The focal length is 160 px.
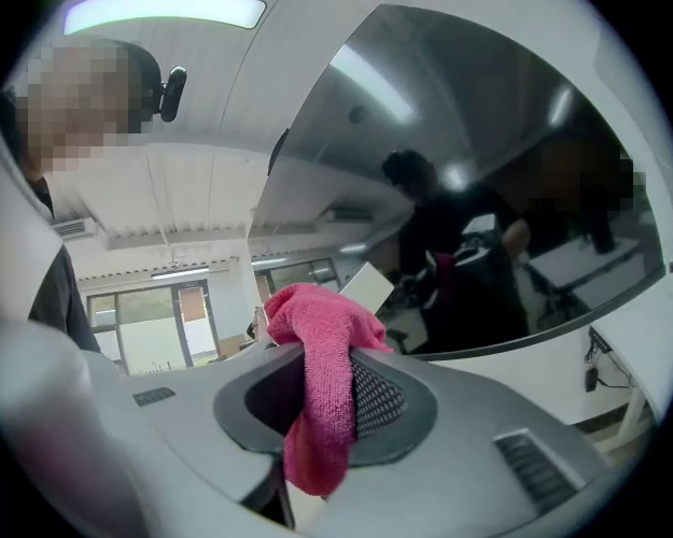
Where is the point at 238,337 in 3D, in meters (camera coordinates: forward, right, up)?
(3.220, -2.225, -1.580)

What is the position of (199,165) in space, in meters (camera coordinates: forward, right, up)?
(1.447, -1.725, 1.310)

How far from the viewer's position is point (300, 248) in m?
0.461

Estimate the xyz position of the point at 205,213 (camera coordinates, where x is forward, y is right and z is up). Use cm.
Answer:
(214.2, -216.2, 90.6)

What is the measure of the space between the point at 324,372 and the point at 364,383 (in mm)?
22

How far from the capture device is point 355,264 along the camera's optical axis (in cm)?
31.8

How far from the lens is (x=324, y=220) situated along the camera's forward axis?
37.0cm

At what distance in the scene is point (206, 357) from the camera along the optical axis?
2.718m

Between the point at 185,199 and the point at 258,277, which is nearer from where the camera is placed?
the point at 258,277

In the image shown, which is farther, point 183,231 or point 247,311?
point 247,311

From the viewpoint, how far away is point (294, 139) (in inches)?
16.75

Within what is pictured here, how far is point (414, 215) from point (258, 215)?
29.03 inches

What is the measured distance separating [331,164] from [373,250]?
8.69 inches

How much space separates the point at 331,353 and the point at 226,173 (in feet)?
8.600

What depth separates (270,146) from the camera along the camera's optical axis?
1647mm

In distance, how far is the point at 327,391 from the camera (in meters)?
0.076

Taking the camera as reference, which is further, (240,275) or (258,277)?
(240,275)

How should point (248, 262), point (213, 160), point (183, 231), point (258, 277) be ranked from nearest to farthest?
point (258, 277)
point (213, 160)
point (183, 231)
point (248, 262)

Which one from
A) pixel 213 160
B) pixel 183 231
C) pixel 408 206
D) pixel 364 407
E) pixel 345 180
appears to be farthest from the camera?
pixel 183 231

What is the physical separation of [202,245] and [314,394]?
3.677 m

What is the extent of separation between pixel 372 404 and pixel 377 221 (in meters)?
0.256

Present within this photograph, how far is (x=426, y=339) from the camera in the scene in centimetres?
22.5

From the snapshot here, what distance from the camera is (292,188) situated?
18.11 inches
